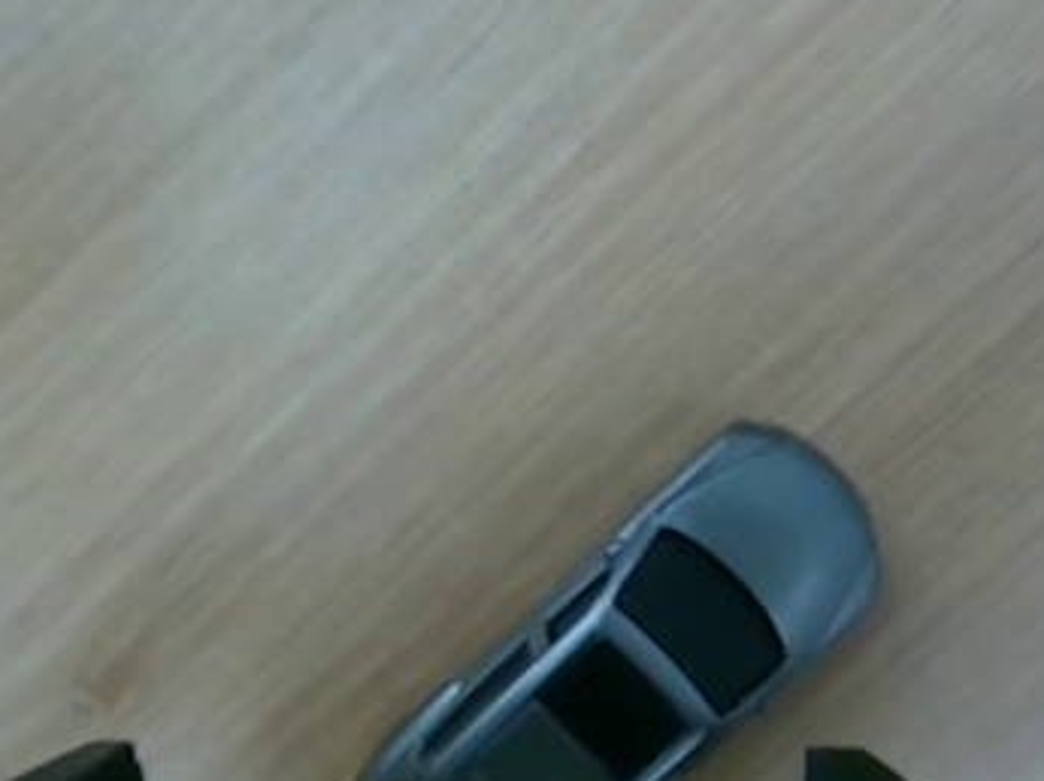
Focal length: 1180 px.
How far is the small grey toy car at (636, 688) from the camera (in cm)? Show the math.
Real size ≈ 2.3 cm
Opposite edges: (551, 595), (697, 756)
Size in pixels = √((697 − 551)² + (756 − 595)²) = 217 px
Distance = focal length × real size ÷ size in pixels = 1180 × 2.3 ÷ 217 = 12.5 cm
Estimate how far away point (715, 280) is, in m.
0.144
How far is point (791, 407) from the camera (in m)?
0.144
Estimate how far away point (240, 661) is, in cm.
14.5
